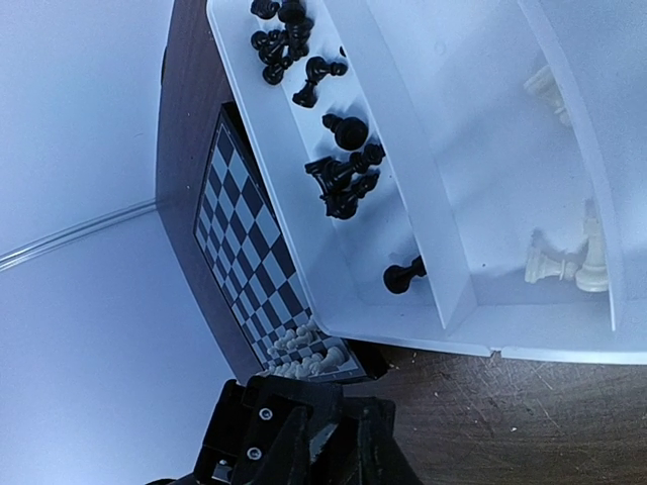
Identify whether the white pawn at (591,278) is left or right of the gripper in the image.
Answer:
right
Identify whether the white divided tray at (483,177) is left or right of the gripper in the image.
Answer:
right
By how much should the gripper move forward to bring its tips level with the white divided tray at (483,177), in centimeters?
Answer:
approx. 8.3 cm
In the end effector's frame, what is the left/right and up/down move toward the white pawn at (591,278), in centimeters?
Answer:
10.0 cm right, 3.1 cm up
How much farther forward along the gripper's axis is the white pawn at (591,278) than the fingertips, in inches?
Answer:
approx. 1.1 in
